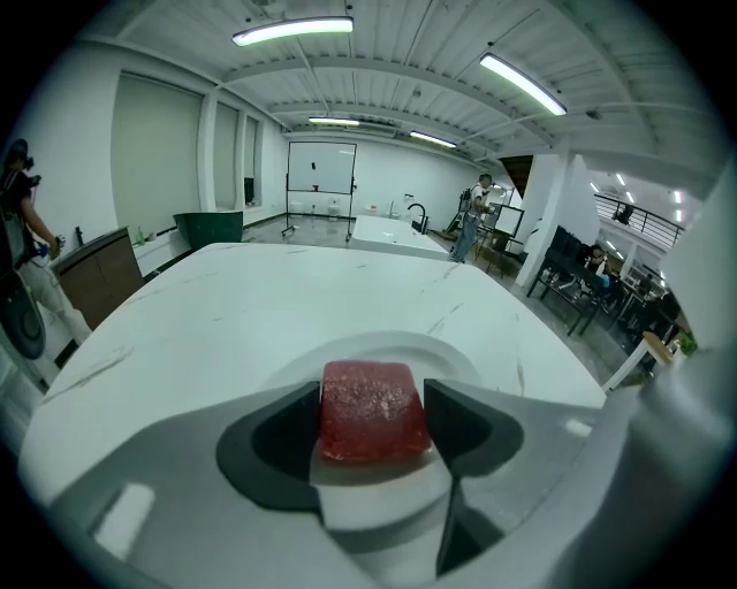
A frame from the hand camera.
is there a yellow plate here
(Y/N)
N.

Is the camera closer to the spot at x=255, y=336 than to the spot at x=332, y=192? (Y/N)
Y.

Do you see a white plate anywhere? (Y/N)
Y.

